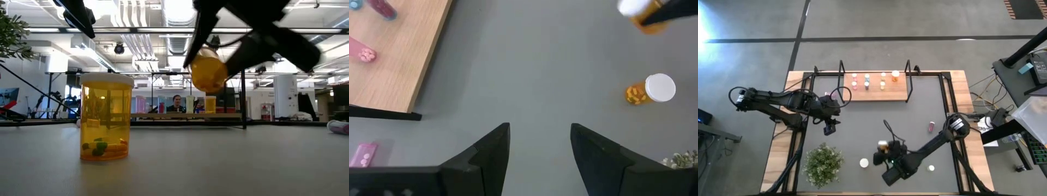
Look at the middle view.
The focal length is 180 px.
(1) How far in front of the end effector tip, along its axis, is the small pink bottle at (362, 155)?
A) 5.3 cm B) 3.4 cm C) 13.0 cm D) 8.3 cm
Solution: C
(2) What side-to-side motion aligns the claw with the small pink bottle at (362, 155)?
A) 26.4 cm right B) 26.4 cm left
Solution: B
